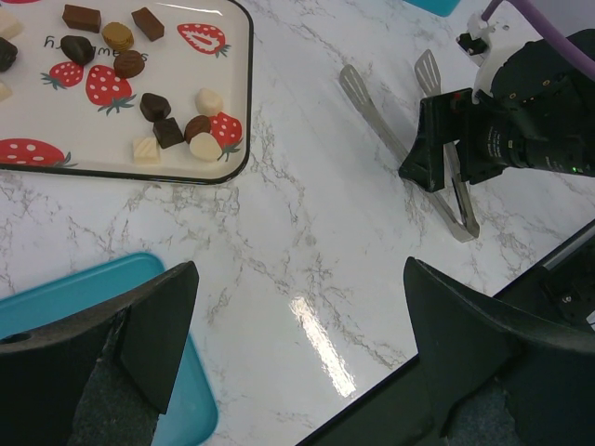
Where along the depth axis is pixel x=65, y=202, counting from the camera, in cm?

35.8 centimeters

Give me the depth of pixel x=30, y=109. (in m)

0.375 meters

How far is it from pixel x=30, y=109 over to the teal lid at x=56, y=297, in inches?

7.9 inches

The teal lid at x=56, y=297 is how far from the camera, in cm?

32.9 centimeters

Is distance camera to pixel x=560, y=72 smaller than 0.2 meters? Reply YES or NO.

NO

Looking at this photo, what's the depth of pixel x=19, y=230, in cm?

34.0 centimeters

